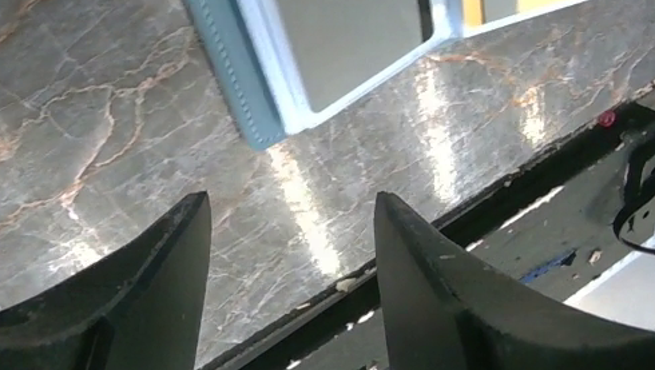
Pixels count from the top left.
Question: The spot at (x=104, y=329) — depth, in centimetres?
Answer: 7 centimetres

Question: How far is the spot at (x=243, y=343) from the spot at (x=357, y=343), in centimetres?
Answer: 7 centimetres

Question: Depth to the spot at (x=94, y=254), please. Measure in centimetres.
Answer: 19 centimetres

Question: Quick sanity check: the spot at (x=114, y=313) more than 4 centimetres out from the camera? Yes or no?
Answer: yes

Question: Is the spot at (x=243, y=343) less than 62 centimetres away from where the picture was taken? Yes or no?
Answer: yes

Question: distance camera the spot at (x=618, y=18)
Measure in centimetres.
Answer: 26 centimetres

